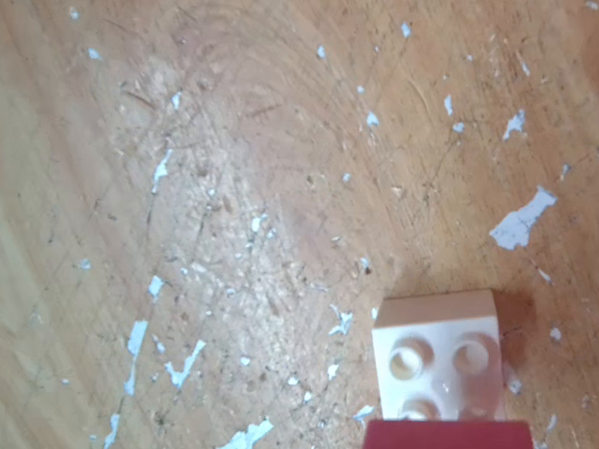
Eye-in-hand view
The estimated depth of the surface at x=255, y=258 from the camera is 15.4 centimetres.
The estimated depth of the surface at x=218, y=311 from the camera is 16.1 centimetres.
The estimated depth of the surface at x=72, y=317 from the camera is 17.5 centimetres.
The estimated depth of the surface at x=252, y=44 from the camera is 14.2 centimetres.
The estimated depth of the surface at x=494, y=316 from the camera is 12.8 centimetres.
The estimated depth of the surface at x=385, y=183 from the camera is 13.9 centimetres.
